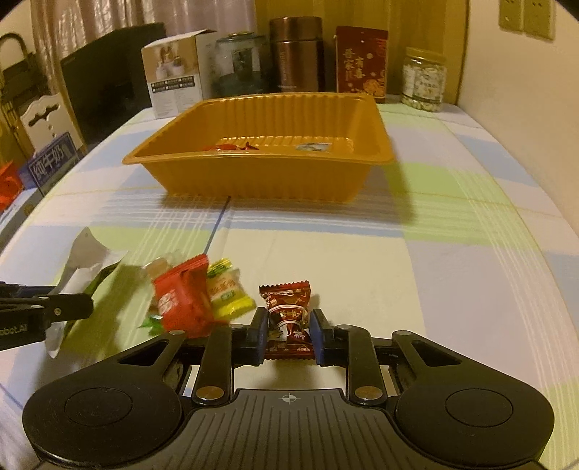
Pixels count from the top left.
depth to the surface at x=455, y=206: 0.255 m
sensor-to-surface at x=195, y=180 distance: 0.265 m
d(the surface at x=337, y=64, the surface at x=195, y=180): 0.400 m
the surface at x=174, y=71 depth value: 0.434 m
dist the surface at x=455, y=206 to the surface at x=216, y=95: 0.525 m
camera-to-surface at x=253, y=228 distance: 0.247 m
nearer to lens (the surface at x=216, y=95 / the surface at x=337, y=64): the surface at x=337, y=64
